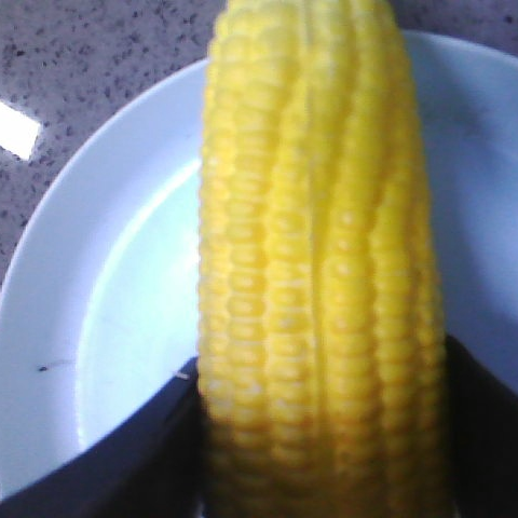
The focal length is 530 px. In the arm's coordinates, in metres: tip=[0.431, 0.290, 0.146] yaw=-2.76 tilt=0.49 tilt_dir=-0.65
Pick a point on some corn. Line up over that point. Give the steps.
Corn: pixel (323, 380)
Spot straight below the gripper: (331, 392)
Gap right in the picture ≈ 0.008 m
Gap up in the picture ≈ 0.009 m
Picture right, in the arm's axes = (cos(yaw), sin(yaw)) = (cos(-2.76), sin(-2.76)) = (-0.928, -0.372)
Picture up, in the arm's axes = (-sin(yaw), cos(yaw)) = (0.372, -0.928)
Move = gap right × picture right + gap up × picture up = 0.008 × (-0.928, -0.372) + 0.009 × (0.372, -0.928) = (-0.004, -0.011) m
New position = tip + move = (0.431, 0.290) + (-0.004, -0.011) = (0.427, 0.279) m
Distance to move = √((-0.004)² + (-0.011)²) = 0.012 m
Lined up to begin with (within 0.02 m)? 0.012 < 0.02, so yes
